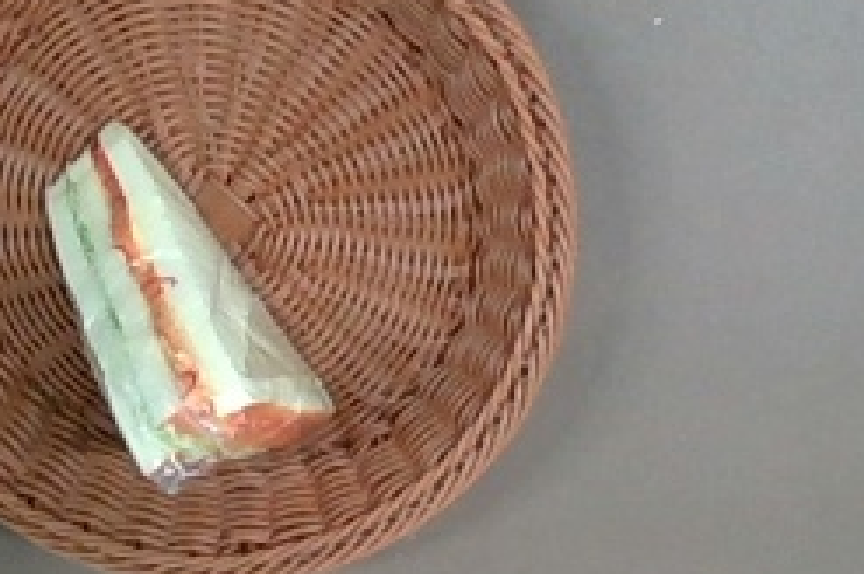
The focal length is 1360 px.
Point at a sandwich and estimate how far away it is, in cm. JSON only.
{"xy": [180, 316], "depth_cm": 49.4}
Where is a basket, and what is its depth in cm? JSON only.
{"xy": [421, 64], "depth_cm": 55.3}
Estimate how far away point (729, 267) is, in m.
0.588
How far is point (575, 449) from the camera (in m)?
0.606
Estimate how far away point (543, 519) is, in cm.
61.4
